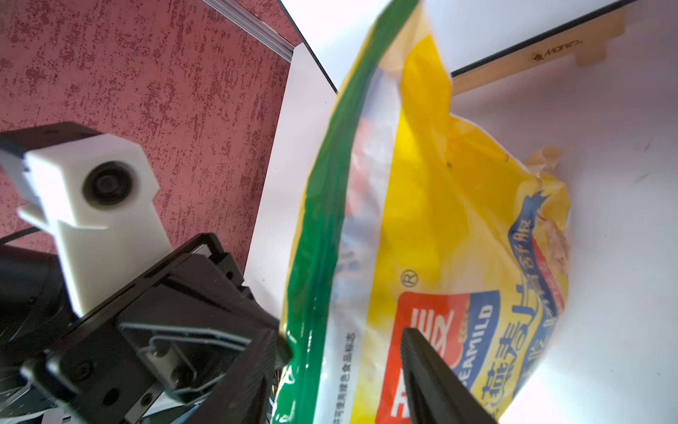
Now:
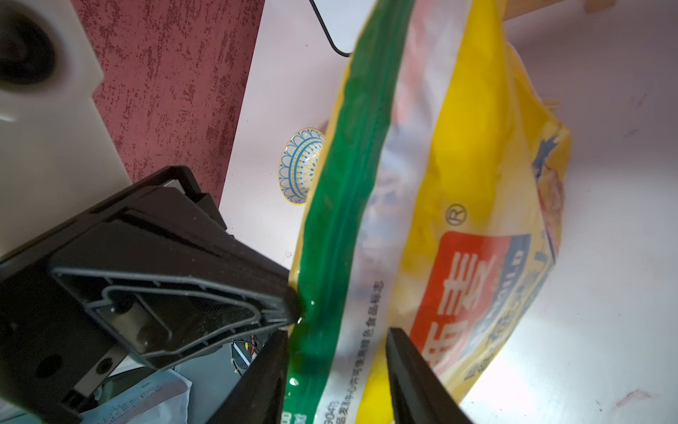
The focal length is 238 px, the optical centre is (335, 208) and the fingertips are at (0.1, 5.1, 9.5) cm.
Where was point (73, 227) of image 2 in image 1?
[133, 290]
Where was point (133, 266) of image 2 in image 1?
[171, 321]
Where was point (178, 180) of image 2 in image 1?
[206, 244]
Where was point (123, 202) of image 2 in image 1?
[167, 269]
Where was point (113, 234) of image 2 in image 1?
[159, 296]
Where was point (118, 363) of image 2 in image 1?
[156, 398]
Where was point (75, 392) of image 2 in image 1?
[125, 420]
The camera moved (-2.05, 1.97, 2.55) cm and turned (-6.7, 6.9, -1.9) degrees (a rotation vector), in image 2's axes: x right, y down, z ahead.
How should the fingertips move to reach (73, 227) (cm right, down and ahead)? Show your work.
In image 1: (133, 290)
Lens distortion: small, but non-square pixels can throw off triangulation
Estimated depth ≈ 8.8 cm
Right of the camera = (x − centre x) × depth / focal length = (73 − 335) × 8.8 / 238 = -9.7 cm
Down from the camera = (y − centre y) × depth / focal length = (227 − 208) × 8.8 / 238 = 0.7 cm
From the fingertips = (right, down, depth) − fingertips = (-9.7, 0.7, 8.8) − (0.1, 5.1, 9.5) = (-9.8, -4.4, -0.7) cm
If I closed now, would that point be between the fingertips? no
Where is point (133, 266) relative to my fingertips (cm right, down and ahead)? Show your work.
In image 1: (171, 321)
Lens distortion: small, but non-square pixels can throw off triangulation
Estimated depth ≈ 8.1 cm
Right of the camera = (x − centre x) × depth / focal length = (133 − 335) × 8.1 / 238 = -6.9 cm
Down from the camera = (y − centre y) × depth / focal length = (266 − 208) × 8.1 / 238 = 2.0 cm
From the fingertips = (right, down, depth) − fingertips = (-6.9, 2.0, 8.1) − (0.1, 5.1, 9.5) = (-7.0, -3.1, -1.4) cm
If I closed now, would that point be between the fingertips? no
